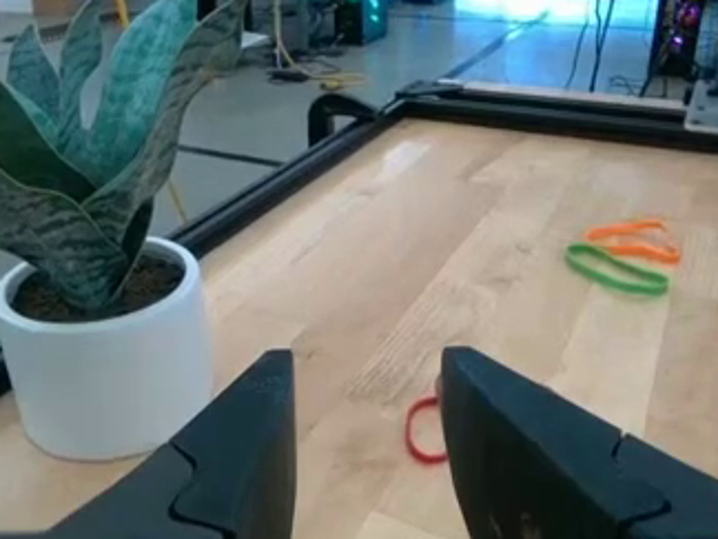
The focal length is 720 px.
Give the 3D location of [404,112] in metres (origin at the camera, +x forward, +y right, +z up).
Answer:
(0.787, 0.048, 0.172)

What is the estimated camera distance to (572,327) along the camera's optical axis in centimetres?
42.8

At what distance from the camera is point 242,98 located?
3759 millimetres

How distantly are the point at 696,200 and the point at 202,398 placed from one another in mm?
433

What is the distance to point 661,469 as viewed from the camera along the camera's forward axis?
0.070 meters

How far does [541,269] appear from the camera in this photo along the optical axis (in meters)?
0.490

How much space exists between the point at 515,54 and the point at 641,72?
0.701m

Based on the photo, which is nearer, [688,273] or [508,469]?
[508,469]

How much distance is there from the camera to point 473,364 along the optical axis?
0.100 meters

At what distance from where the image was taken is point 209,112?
3.569 m

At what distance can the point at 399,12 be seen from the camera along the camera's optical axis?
5105 millimetres

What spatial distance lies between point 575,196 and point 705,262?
127 mm

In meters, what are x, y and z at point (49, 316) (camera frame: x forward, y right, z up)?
(0.317, -0.141, -0.021)

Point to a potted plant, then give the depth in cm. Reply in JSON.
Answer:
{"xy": [80, 260], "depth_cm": 29.3}

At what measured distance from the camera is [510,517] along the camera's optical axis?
0.271 ft

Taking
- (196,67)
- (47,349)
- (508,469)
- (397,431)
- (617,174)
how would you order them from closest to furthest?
1. (508,469)
2. (196,67)
3. (47,349)
4. (397,431)
5. (617,174)

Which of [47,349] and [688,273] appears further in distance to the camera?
[688,273]

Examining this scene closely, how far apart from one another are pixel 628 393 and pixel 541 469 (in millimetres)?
325
